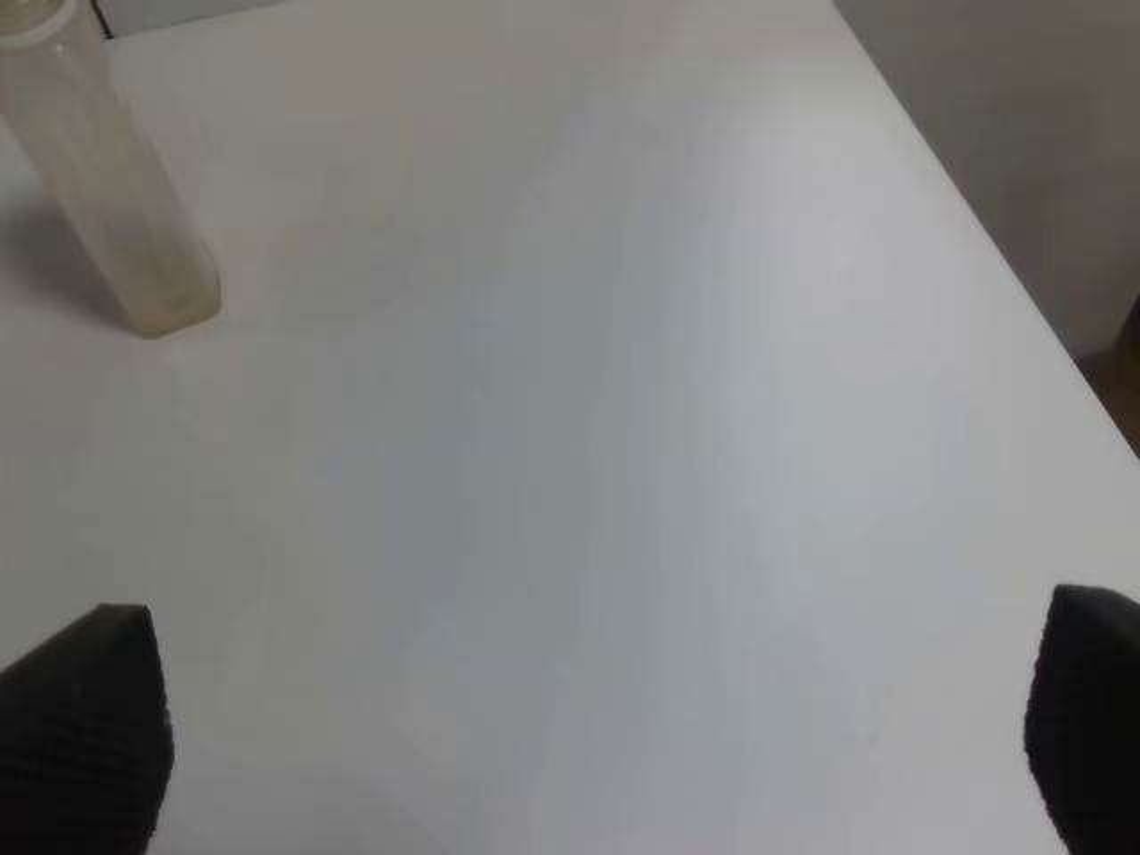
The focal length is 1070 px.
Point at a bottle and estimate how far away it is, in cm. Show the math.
Pixel: (109, 196)
Edges: (48, 186), (149, 138)
Span in pixels = √((149 − 48)² + (186 − 138)²) = 112 px
Real span ≈ 4.3 cm
Distance = focal length × real span ÷ span in pixels = 1070 × 4.3 ÷ 112 = 41.1 cm
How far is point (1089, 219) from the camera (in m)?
1.026
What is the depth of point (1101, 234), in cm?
104.8
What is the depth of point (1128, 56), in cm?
87.4
